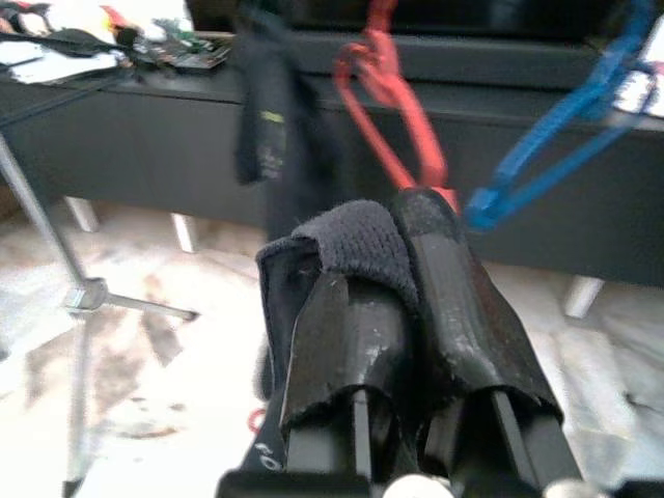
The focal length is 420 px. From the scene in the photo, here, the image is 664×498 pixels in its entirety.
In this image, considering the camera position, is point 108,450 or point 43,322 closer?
point 108,450

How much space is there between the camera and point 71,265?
757mm

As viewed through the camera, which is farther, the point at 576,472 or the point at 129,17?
the point at 129,17

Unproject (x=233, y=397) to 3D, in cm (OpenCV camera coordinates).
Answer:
(-21.6, 34.3, 93.1)

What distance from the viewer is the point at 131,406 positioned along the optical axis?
36.00 inches

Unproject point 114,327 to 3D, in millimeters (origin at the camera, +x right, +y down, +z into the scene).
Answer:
(-561, 220, 1089)

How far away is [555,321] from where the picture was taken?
43.30 inches

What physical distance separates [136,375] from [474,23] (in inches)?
43.06

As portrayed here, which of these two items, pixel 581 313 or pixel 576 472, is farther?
pixel 581 313

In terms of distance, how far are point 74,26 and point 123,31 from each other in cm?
18.7

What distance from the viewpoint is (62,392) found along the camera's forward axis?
3.080 feet

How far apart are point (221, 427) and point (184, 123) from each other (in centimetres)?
64.1

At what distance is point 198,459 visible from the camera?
32.52 inches

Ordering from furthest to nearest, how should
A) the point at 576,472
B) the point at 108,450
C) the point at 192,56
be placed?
the point at 192,56 > the point at 108,450 > the point at 576,472

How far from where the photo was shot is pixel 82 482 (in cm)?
79.1

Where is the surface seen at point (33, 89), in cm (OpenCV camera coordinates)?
(-64.6, -33.0, 91.7)

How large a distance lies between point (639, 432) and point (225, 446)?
0.84m

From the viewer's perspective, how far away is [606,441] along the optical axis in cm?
84.8

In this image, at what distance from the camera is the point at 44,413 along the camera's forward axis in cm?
90.0

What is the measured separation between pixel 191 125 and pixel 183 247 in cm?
55.4

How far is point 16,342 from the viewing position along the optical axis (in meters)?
1.05

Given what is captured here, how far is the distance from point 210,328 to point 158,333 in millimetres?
130

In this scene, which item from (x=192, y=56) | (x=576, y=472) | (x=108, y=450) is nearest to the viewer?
(x=576, y=472)
